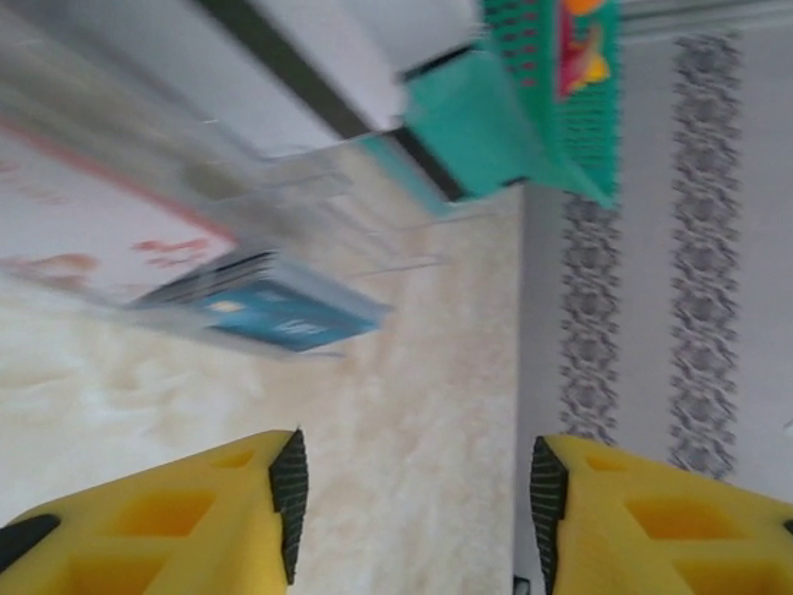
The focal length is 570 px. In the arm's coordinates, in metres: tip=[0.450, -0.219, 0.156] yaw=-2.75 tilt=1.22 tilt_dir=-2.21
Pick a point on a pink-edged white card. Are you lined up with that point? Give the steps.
Pink-edged white card: at (57, 220)
Spot straight below the gripper: left of the picture
Offset right in the picture ≈ 0.005 m
Offset up in the picture ≈ 0.044 m
Picture right, in the arm's axes = (cos(yaw), sin(yaw)) = (cos(-2.75), sin(-2.75)) = (-0.924, -0.382)
Picture up, in the arm's axes = (-sin(yaw), cos(yaw)) = (0.382, -0.924)
Move = offset right * picture right + offset up * picture up = 0.005 * (-0.924, -0.382) + 0.044 * (0.382, -0.924) = (0.012, -0.043) m
New position = tip + move = (0.450, -0.219) + (0.012, -0.043) = (0.462, -0.262) m
Length of the move = sqrt(0.012^2 + (-0.043)^2) = 0.045 m
Lined up (within 0.02 m)? 0.045 >= 0.02, so no
